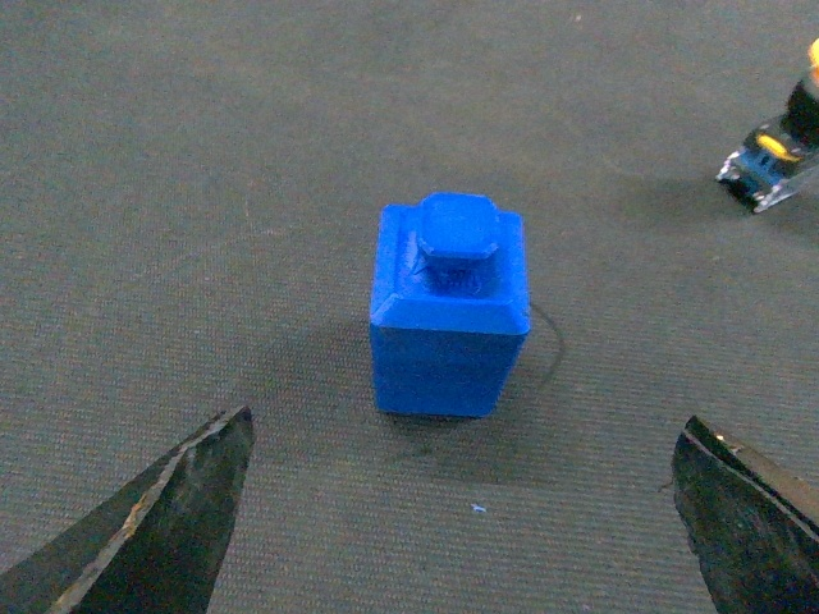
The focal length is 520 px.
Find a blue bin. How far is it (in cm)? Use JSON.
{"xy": [451, 288], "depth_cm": 14.4}
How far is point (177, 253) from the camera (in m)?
0.232
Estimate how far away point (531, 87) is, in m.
0.321
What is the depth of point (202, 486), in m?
0.083
